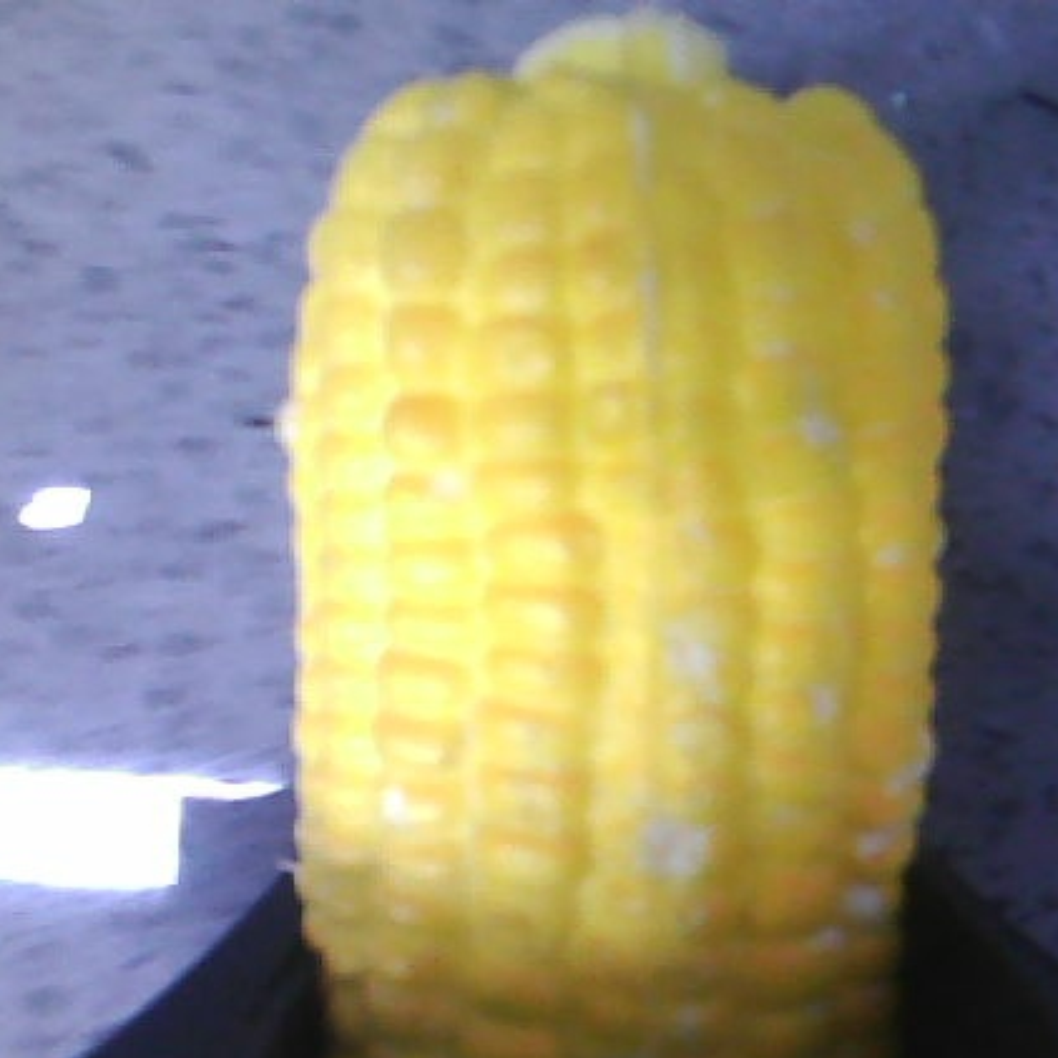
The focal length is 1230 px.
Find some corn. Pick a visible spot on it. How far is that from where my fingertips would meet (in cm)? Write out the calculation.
Where the fingertips would meet: at (619, 913), depth: about 11.7 cm
Corn: at (621, 370), depth: about 7.8 cm
Ahead = object depth - fingertip depth = 7.8 - 11.7 = -3.9 cm
Right of the fingertips: about -0.1 cm
Down from the fingertips: about -4.5 cm
Straight-line distance = sqrt(ahead^2 + right^2 + down^2) = sqrt((-3.9)^2 + (-0.1)^2 + (-4.5)^2) = 6.0 cm
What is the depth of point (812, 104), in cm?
8.9
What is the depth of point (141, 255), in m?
0.132
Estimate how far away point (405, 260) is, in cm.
8.2
